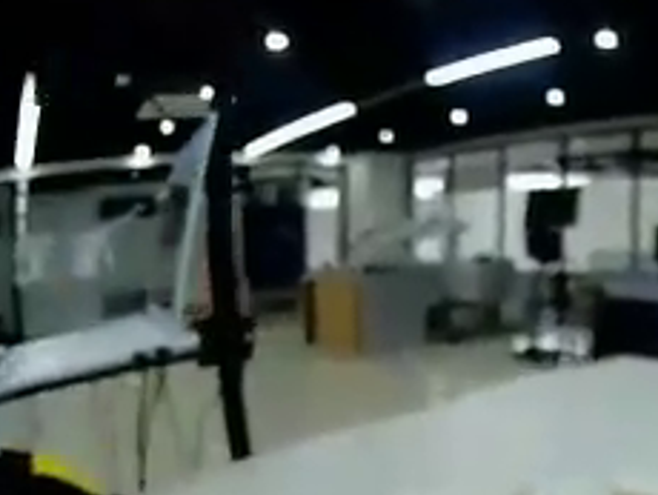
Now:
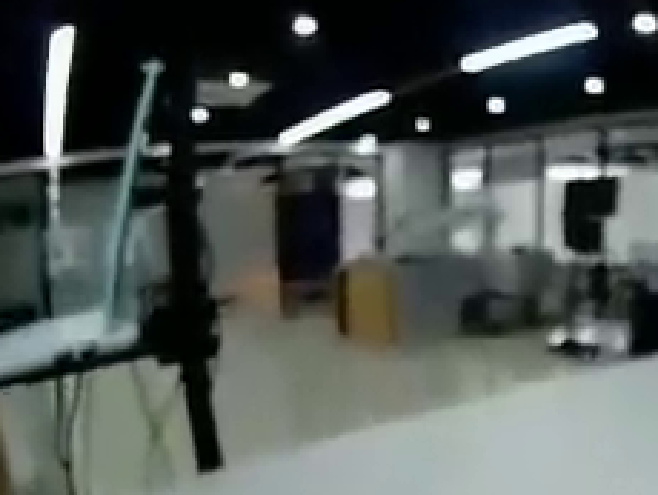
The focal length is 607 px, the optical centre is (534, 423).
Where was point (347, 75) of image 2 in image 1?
[315, 89]
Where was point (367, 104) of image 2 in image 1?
[333, 116]
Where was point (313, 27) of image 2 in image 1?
[284, 42]
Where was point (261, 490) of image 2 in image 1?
[303, 469]
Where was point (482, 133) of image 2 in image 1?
[444, 143]
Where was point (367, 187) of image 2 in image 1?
[331, 197]
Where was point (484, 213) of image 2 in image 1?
[447, 222]
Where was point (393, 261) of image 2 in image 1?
[359, 271]
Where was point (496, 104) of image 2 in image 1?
[458, 115]
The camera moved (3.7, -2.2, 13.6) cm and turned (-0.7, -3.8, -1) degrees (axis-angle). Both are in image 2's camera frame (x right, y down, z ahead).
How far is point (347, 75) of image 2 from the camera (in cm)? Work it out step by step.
In image 1: (315, 89)
Lens distortion: too large to triangulate
Depth ≈ 467.6 cm
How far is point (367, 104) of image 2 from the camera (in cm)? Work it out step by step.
In image 1: (333, 116)
Lens distortion: too large to triangulate
Depth ≈ 496.2 cm
